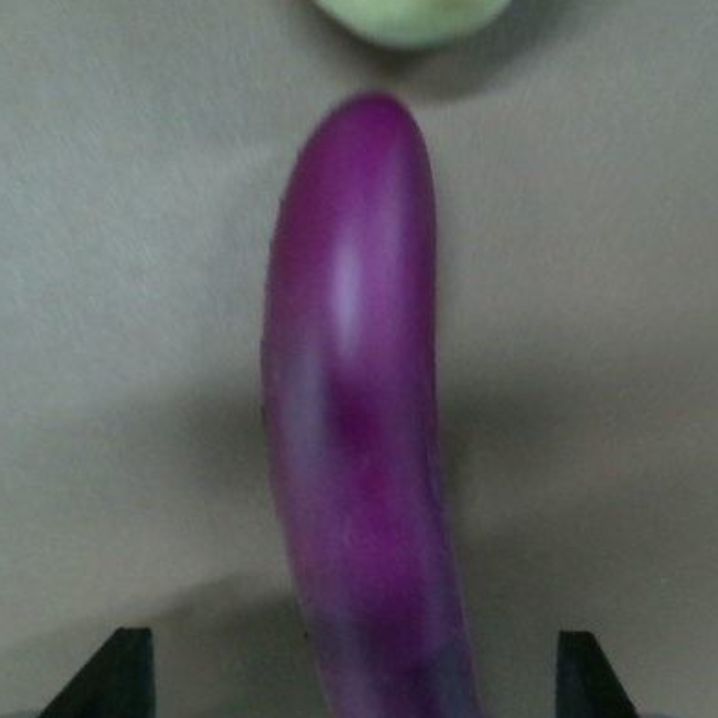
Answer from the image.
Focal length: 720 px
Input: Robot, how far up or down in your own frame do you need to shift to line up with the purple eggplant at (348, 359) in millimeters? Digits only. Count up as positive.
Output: 67
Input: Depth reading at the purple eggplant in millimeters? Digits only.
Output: 154
